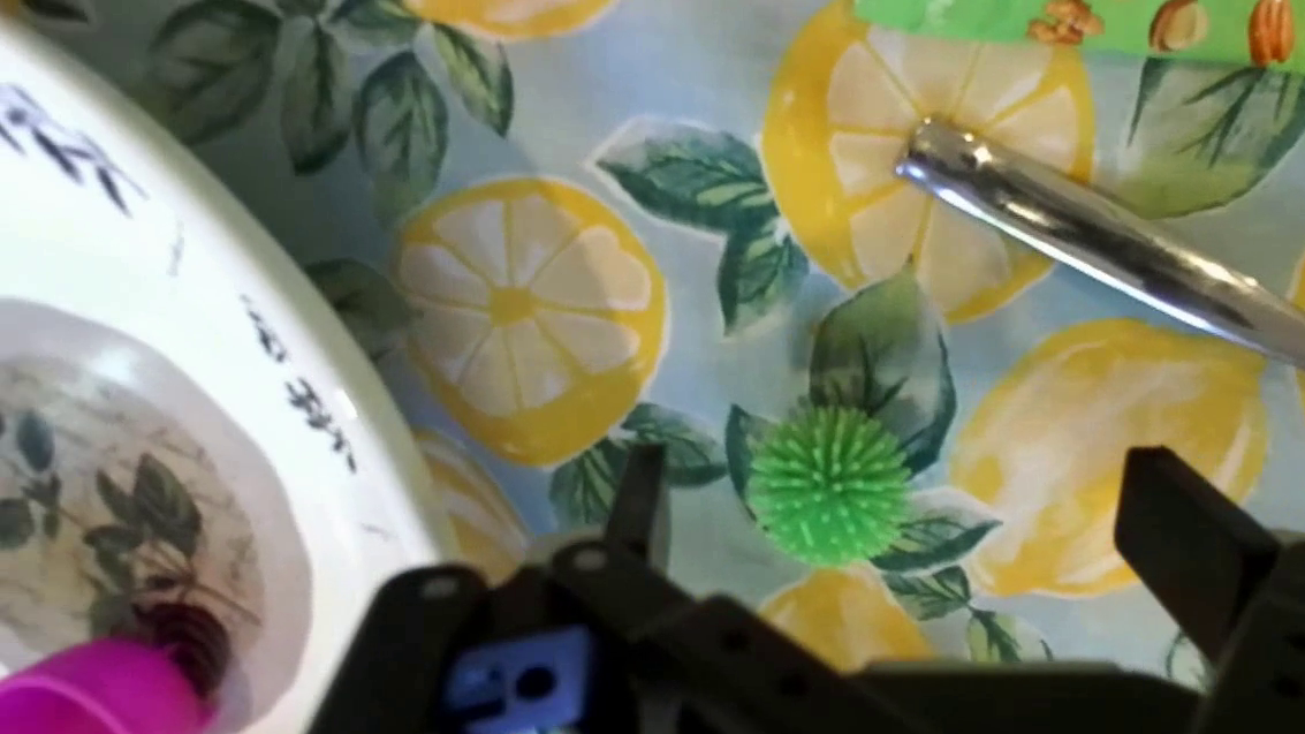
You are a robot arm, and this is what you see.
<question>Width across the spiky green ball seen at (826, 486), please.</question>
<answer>3.8 cm</answer>
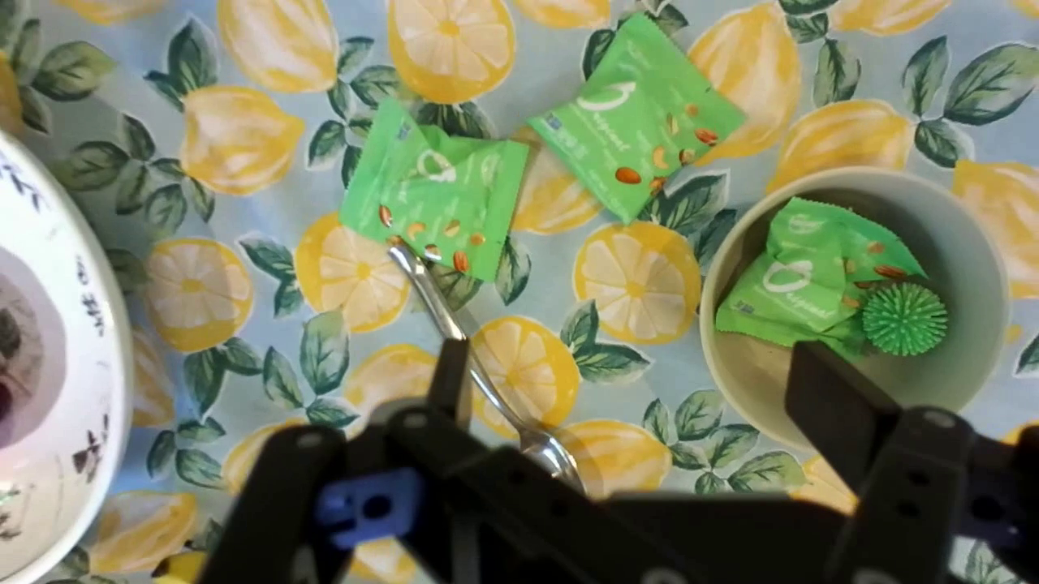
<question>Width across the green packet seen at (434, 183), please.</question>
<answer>9.6 cm</answer>
